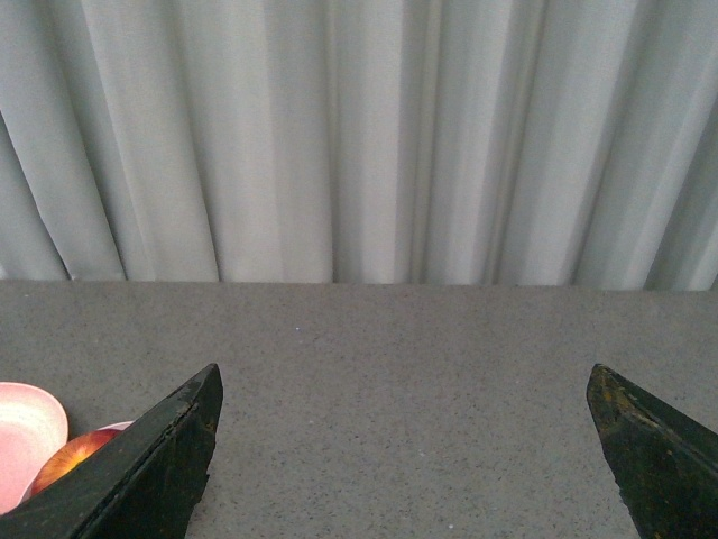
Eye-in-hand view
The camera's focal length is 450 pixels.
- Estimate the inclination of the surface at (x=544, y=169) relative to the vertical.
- 0 deg.
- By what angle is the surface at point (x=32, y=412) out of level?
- 48 deg.
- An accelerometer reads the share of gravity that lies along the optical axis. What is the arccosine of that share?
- 60 deg.
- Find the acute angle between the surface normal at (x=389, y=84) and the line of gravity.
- 88 deg.
